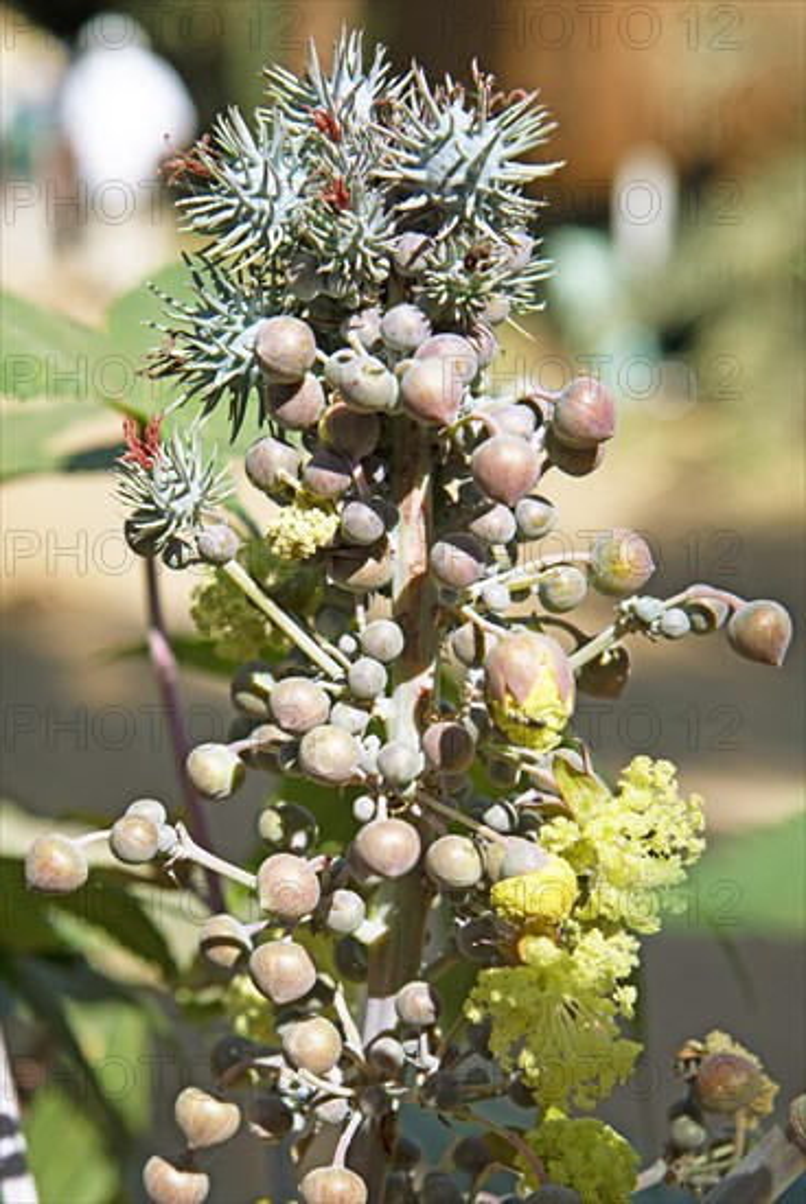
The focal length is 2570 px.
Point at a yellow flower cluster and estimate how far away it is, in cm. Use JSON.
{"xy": [631, 846], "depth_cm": 36.9}
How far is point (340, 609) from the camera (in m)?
0.41
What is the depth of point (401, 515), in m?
0.38
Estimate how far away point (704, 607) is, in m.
0.39
